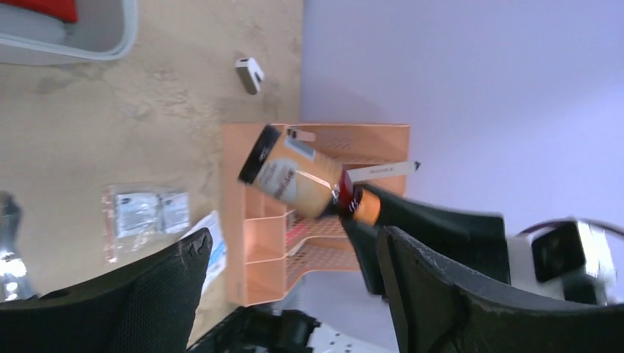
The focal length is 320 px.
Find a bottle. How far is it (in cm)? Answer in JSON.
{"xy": [289, 170], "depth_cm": 19.7}
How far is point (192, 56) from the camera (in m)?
0.448
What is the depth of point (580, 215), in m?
0.656
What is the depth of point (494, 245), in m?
0.241
